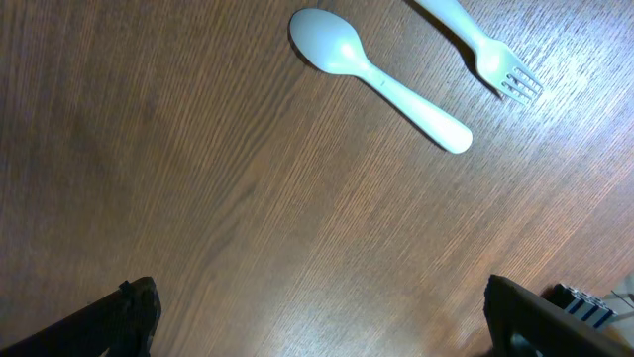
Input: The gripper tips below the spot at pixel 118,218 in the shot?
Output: yes
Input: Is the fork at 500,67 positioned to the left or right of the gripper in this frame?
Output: right
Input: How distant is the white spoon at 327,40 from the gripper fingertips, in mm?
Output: approximately 169 mm
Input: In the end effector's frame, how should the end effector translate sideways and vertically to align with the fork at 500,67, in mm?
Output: 131 mm to the right / 48 mm up
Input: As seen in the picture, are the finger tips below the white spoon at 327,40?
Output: yes
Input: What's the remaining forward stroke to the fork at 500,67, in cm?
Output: approximately 16.6 cm
